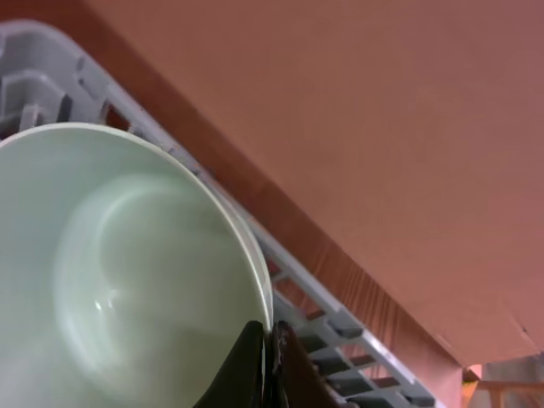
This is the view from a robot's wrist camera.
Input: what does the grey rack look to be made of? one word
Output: Plastic
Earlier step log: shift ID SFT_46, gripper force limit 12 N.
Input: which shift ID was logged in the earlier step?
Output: SFT_46
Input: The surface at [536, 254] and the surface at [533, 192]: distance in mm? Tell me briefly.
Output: It comes to 84 mm.
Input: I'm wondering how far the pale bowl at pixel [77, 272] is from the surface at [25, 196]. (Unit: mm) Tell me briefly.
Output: The distance is about 35 mm.
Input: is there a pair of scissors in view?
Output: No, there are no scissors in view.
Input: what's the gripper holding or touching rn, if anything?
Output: The rim of a pale green bowl
